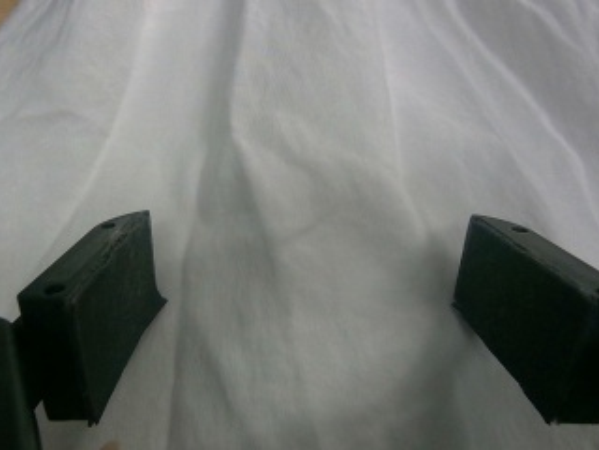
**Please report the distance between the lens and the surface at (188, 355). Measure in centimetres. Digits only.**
8.4

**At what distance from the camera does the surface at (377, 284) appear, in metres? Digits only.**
0.102

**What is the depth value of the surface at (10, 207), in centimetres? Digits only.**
10.7

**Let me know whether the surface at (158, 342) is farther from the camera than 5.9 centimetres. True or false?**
true

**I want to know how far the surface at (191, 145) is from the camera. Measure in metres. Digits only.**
0.121

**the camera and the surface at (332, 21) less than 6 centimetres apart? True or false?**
false

